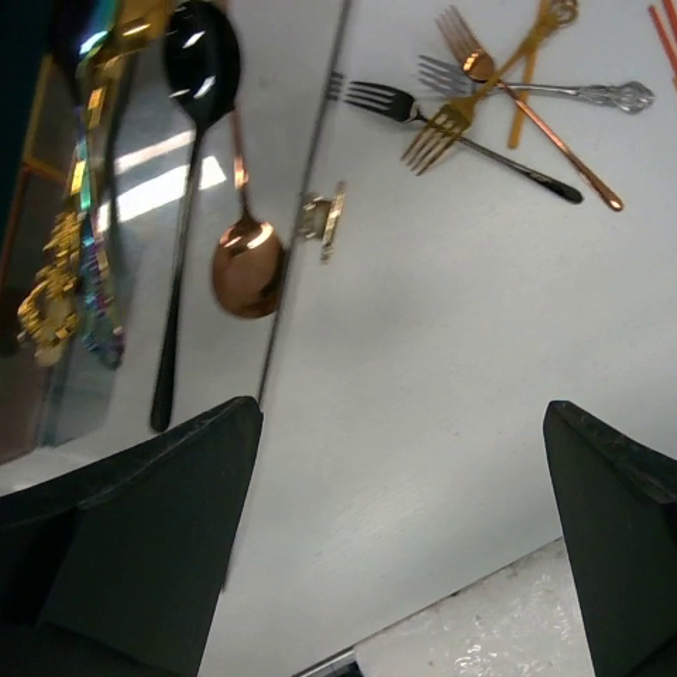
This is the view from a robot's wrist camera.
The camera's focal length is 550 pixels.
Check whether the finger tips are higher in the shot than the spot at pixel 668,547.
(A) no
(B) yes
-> B
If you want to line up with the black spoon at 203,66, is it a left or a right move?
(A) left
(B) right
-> A
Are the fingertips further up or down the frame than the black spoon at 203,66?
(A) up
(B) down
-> B
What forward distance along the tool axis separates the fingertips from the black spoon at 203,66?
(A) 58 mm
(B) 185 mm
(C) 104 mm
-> B
